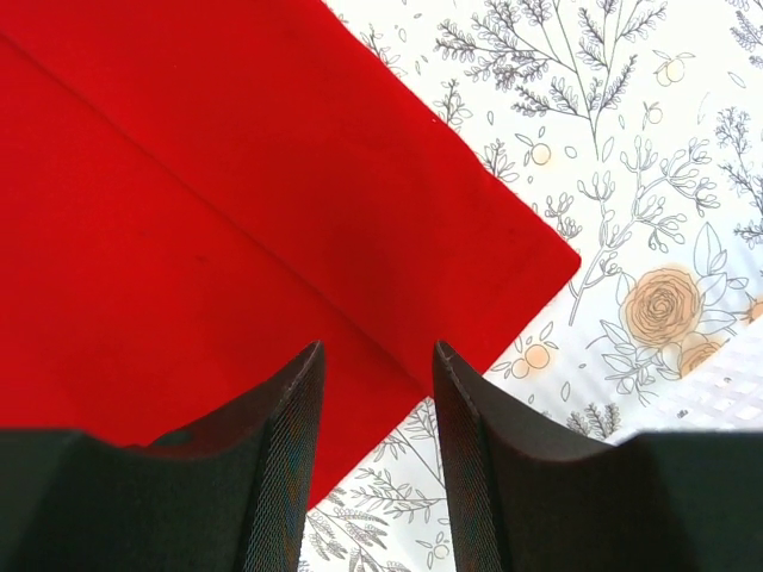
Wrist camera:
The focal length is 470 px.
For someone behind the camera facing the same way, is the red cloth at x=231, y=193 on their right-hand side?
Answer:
no
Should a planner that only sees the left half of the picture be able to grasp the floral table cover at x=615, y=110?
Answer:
no
